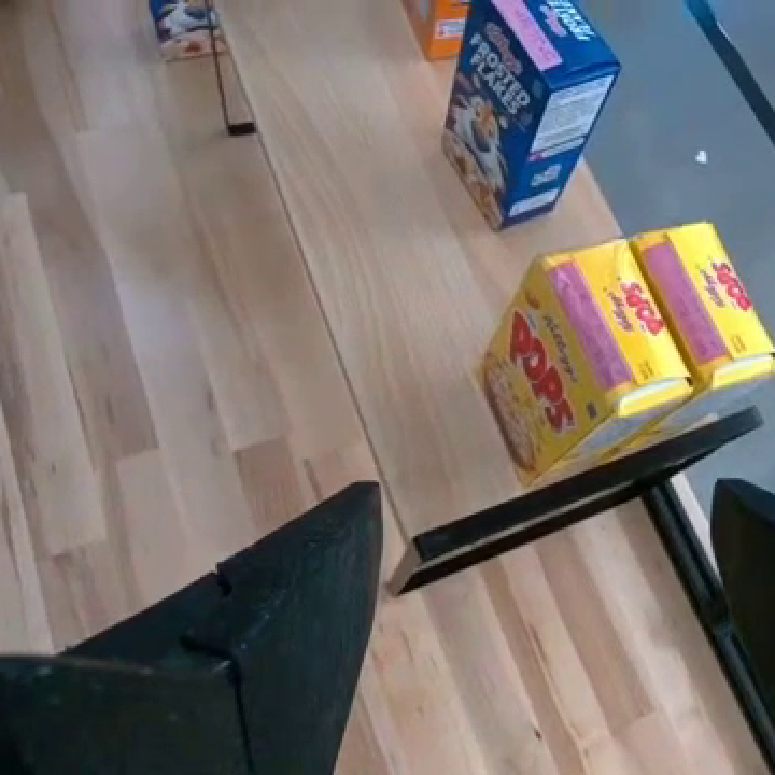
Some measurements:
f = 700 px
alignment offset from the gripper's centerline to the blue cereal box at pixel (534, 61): right: 0.9cm, up: 8.4cm
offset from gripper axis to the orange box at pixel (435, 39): left: 4.7cm, up: 10.9cm
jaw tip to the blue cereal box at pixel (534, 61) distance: 27.2cm
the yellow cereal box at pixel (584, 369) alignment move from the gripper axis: right: 2.6cm, down: 3.5cm
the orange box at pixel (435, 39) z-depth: 45.3cm
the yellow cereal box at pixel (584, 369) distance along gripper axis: 16.7cm
